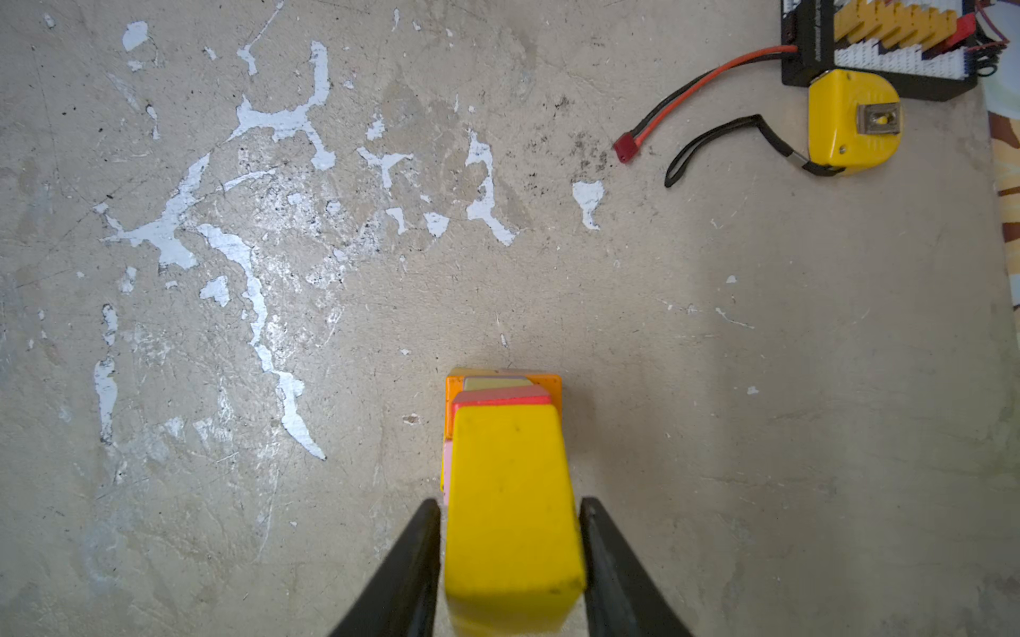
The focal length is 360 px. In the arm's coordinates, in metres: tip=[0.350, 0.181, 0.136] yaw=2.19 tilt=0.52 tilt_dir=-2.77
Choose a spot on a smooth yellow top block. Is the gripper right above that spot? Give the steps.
Smooth yellow top block: pixel (510, 452)
Going straight down, the gripper lands at: (504, 521)
Offset right in the image ~ 0.001 m
Offset up in the image ~ 0.019 m
Image right, in the arm's axes = (cos(yaw), sin(yaw)) = (cos(2.19), sin(2.19)) = (-0.580, 0.814)
Image up, in the arm's axes = (-sin(yaw), cos(yaw)) = (-0.814, -0.580)
Move = offset right * image right + offset up * image up = 0.001 * (-0.580, 0.814) + 0.019 * (-0.814, -0.580) = (-0.016, -0.010) m
New position = tip + move = (0.350, 0.181) + (-0.016, -0.010) = (0.334, 0.171) m
Length of the move = sqrt((-0.016)**2 + (-0.010)**2) = 0.019 m
Lined up (within 0.02 m)? 0.019 < 0.02, so yes
